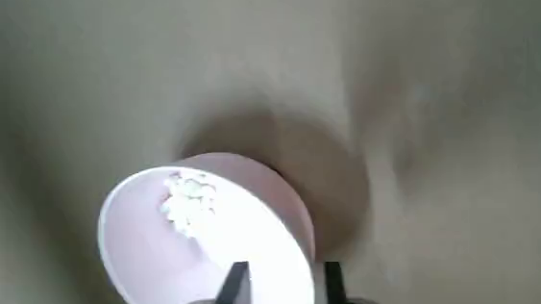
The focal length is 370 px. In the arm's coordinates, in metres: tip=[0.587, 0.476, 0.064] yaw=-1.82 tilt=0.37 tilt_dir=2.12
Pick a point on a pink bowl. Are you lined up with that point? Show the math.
Pink bowl: at (207, 252)
Spot straight below the gripper: (301, 251)
Error right in the picture ≈ -0.069 m
Error up in the picture ≈ -0.035 m
Picture right, in the arm's axes = (cos(yaw), sin(yaw)) = (cos(-1.82), sin(-1.82)) = (-0.247, -0.969)
Picture up, in the arm's axes = (-sin(yaw), cos(yaw)) = (0.969, -0.247)
Move = error right · picture right + error up · picture up = -0.069 · (-0.247, -0.969) + (-0.035) · (0.969, -0.247) = (-0.017, 0.076) m
Target = tip + move = (0.587, 0.476) + (-0.017, 0.076) = (0.570, 0.552) m
Distance to move = √((-0.017)² + 0.076²) = 0.078 m
Lined up (within 0.02 m)? 0.078 ≥ 0.02, so no
